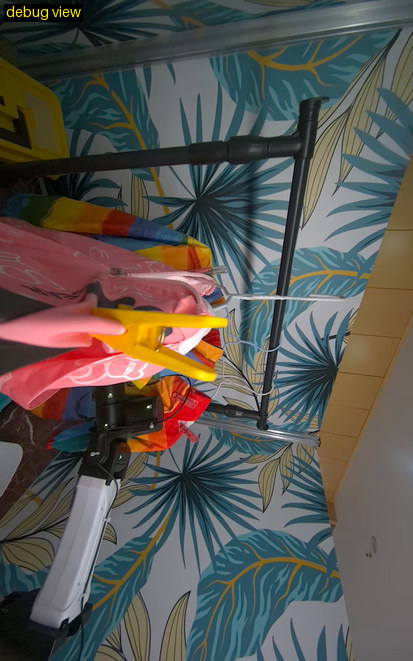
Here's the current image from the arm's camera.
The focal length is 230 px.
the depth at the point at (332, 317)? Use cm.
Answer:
75.8 cm
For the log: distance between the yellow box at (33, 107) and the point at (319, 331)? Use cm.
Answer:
90.3 cm
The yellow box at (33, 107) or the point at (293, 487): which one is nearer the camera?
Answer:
the yellow box at (33, 107)
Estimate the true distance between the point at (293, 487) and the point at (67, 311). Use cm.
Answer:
101.9 cm
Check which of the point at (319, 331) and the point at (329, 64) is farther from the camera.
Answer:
the point at (319, 331)
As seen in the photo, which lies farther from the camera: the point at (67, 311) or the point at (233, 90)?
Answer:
the point at (233, 90)
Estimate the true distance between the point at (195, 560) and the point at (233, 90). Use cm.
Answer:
123.9 cm
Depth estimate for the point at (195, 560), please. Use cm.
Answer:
66.8 cm
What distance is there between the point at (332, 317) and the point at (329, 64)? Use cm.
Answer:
60.4 cm
